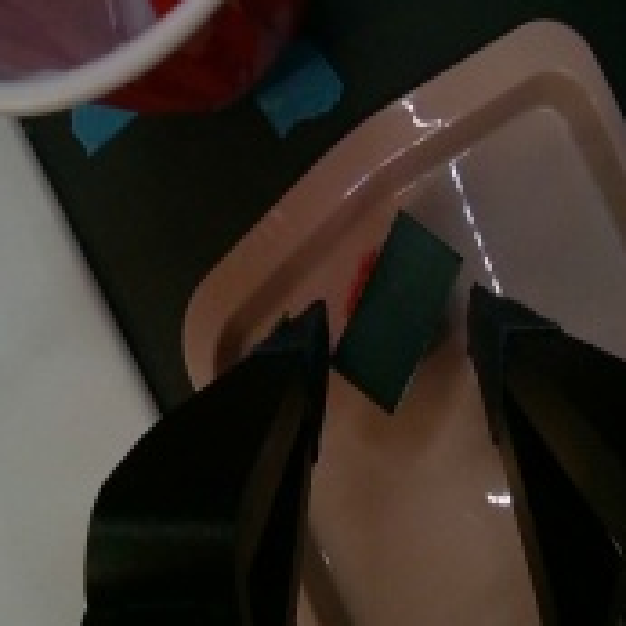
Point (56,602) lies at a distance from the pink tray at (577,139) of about 21.6 centimetres.
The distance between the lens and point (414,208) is 19.1 centimetres.
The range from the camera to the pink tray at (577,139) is 18.3 centimetres.
